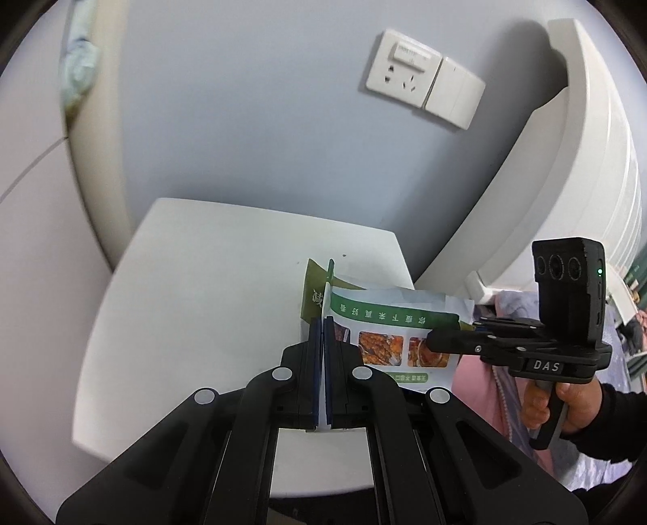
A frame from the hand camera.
[request] Camera distance of pixel (301, 232)?
[reply] I'd say 31.0 cm.
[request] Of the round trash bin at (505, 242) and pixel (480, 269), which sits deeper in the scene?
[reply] I can't find the round trash bin in this picture.
[request] Locate a white table with one point.
[reply] (210, 291)
